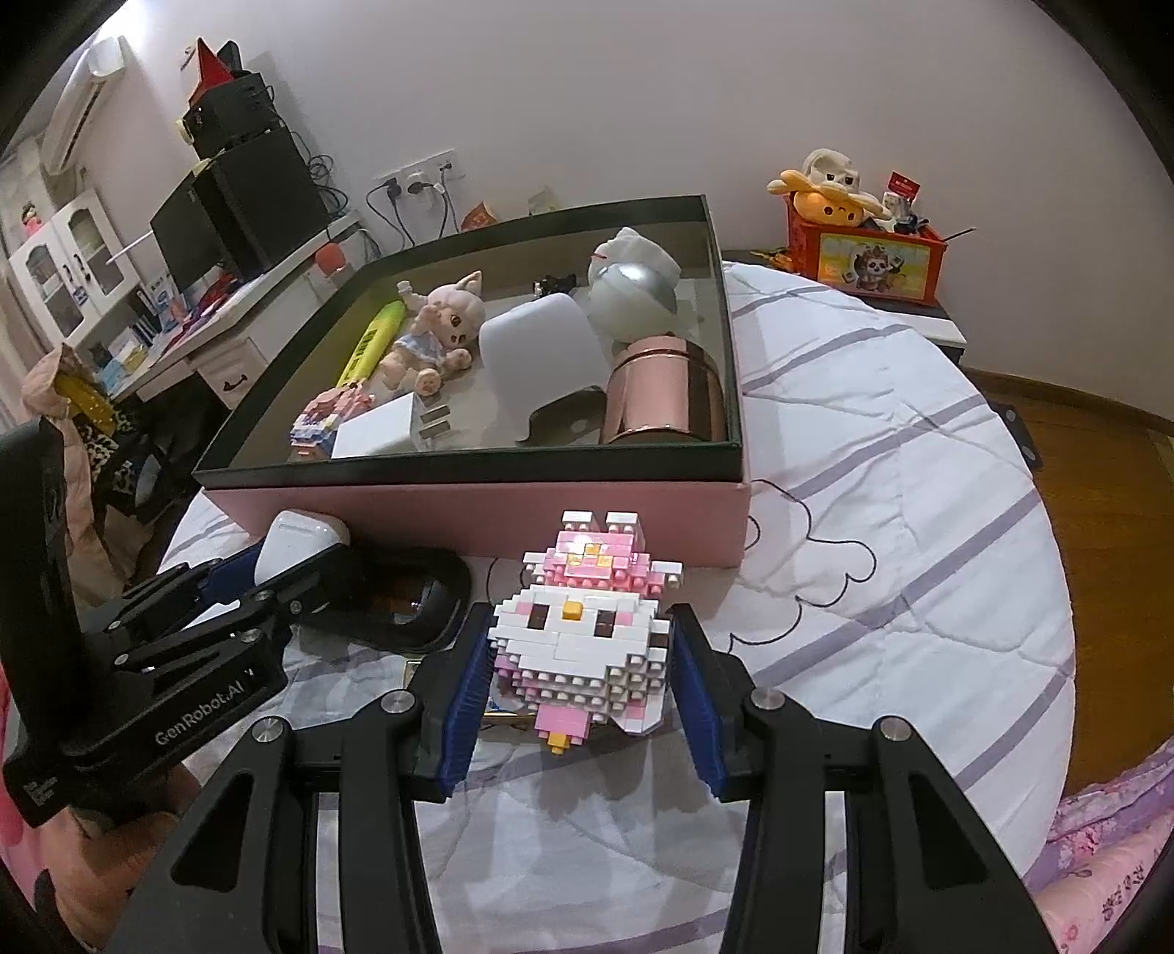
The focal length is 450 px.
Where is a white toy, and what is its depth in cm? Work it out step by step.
Pixel: (540, 352)
Edges: (491, 387), (595, 335)
Span in the image = √((595 − 491)² + (387 − 335)²) = 116 px
Physical span ≈ 5.0 cm
Depth = focal length × physical span ÷ span in the image = 450 × 5.0 ÷ 116 = 19.4 cm
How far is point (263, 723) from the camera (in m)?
0.063
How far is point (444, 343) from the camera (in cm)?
25.2
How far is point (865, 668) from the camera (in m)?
0.117
